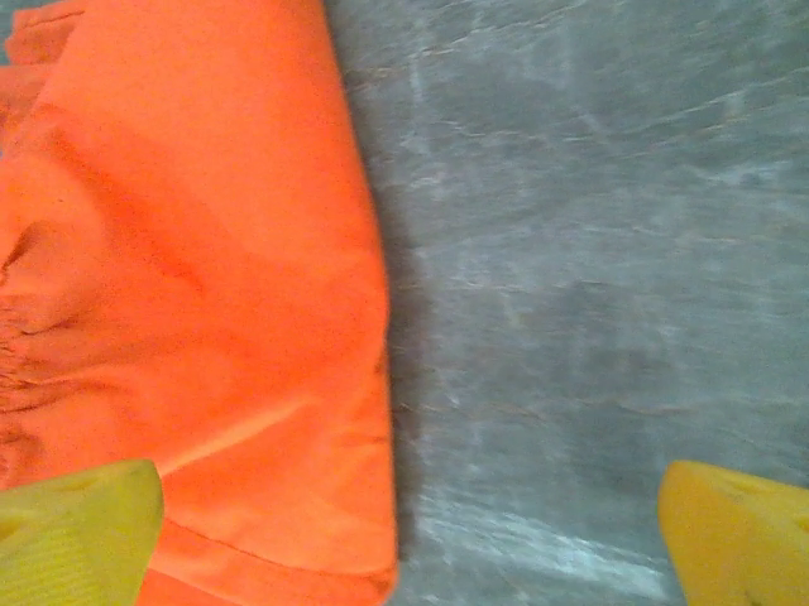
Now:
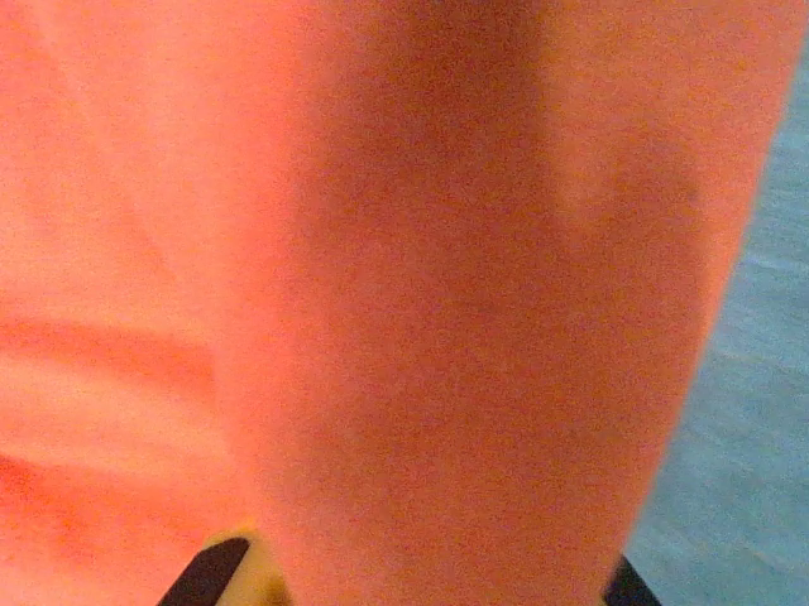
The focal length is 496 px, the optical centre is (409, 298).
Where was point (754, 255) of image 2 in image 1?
[589, 227]
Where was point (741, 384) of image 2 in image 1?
[595, 298]
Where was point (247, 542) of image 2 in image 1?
on the gripper
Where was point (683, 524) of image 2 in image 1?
[577, 390]
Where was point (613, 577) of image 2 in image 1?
on the gripper
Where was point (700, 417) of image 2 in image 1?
[577, 319]
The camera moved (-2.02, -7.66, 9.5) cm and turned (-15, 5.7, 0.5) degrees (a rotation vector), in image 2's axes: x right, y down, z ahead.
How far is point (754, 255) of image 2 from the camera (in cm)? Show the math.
Match in image 1: (589, 227)
Lens distortion: small
With the camera's turn undone = (589, 227) rotated by (15, -5.7, -0.5) degrees = (545, 89)
Shift in x = 545 - 754 = -209 px
Pixels from centre = 545 - 409 = 136 px
Depth = (focal length * move right - pixels from centre * move ahead) / shift = (496 * (-2.02) - 136 * 9.5) / (-209) = (-1001.92 - 1292) / (-209) = -2293.92 / (-209) = 11.0 cm
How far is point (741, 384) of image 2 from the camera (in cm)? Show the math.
Match in image 1: (595, 298)
Lens distortion: small
With the camera's turn undone = (595, 298) rotated by (15, -5.7, -0.5) degrees = (545, 166)
Shift in y = 166 - 384 = -218 px
Pixels from centre = 166 - 298 = -132 px
Depth = (focal length * move down - pixels from centre * move ahead) / shift = (496 * (-7.66) - (-132) * 9.5) / (-218) = (-3799.36 - (-1254)) / (-218) = -2545.36 / (-218) = 11.7 cm
